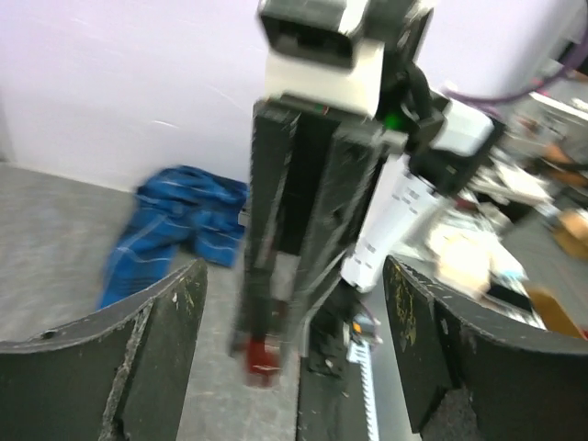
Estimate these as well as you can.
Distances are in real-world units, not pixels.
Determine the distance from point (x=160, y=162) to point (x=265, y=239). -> It's about 731 mm.
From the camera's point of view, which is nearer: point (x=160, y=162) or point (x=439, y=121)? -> It looks like point (x=439, y=121) is nearer.
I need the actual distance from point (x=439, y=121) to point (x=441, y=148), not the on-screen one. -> Straight line: 231 mm.
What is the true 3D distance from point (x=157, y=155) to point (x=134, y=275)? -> Straight line: 328 mm.
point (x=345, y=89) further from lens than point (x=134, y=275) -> no
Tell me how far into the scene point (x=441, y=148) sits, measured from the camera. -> 506 mm from the camera.
